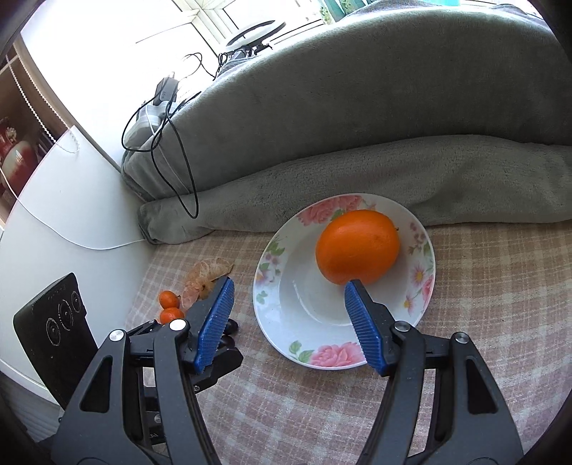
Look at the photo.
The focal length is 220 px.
the surface at (217, 122) depth (from camera): 239 mm
the surface at (126, 307) depth: 416 mm
proximity winner the surface at (193, 337) vs the surface at (262, 293): The surface at (193, 337)
camera depth of the surface at (194, 156): 302 mm
the surface at (268, 114) camera depth: 214 mm
